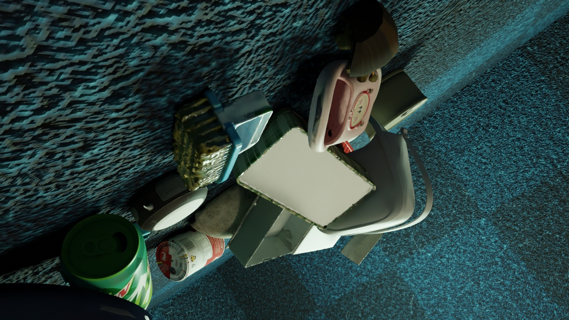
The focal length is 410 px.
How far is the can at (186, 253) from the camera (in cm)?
84.7
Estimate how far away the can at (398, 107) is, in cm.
76.9
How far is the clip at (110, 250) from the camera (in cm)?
55.3
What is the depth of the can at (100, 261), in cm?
46.6
